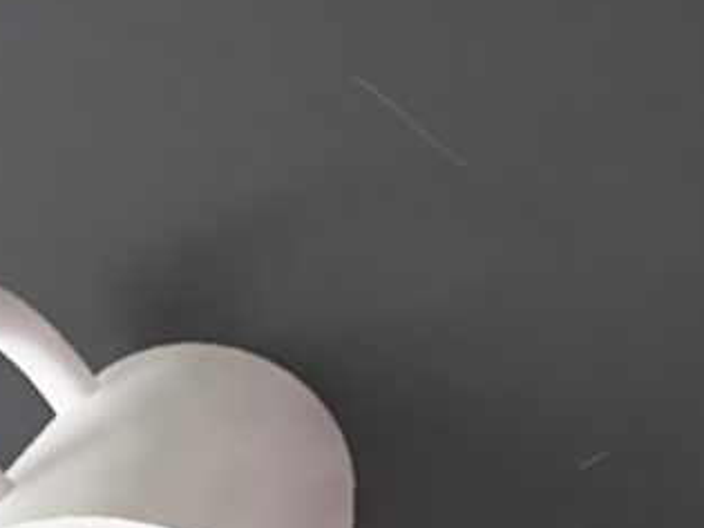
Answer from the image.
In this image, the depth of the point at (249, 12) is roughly 19.4 cm.
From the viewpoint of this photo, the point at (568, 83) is 19.5 cm away.
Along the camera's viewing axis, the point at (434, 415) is 21.0 cm out.
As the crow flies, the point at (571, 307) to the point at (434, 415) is 4.0 cm.
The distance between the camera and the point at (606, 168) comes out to 19.9 cm.
